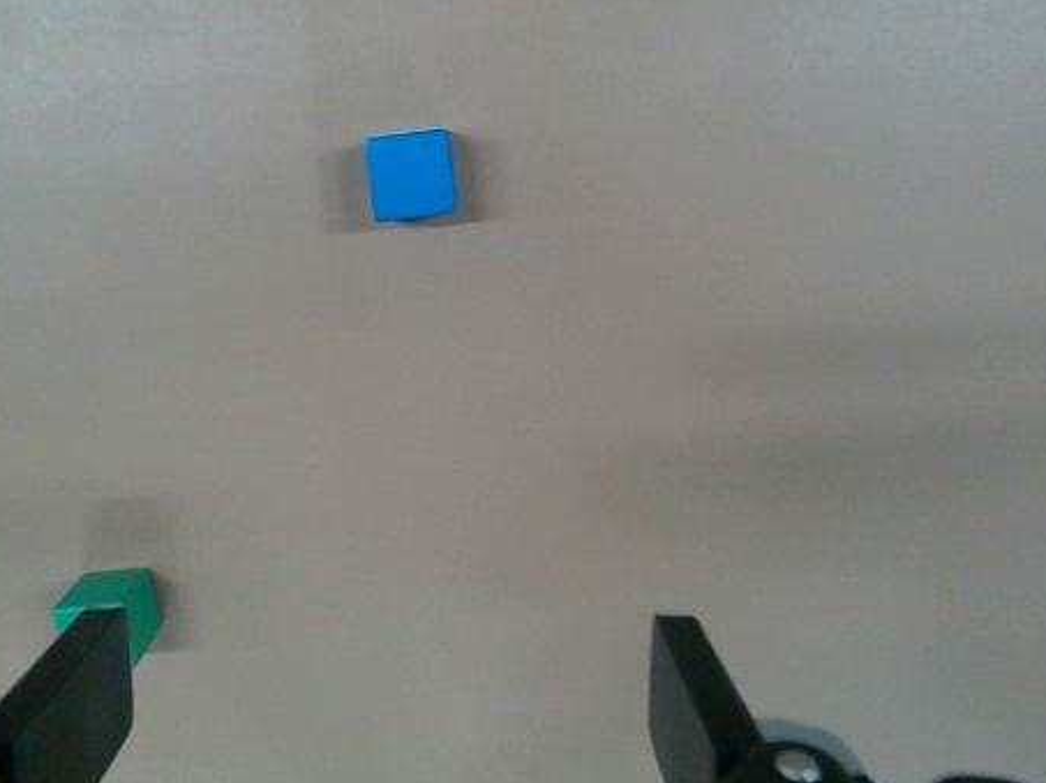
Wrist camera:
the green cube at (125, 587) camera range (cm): 61.3
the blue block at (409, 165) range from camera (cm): 52.1
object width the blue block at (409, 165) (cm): 4.9
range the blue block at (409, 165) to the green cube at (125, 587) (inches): 13.9
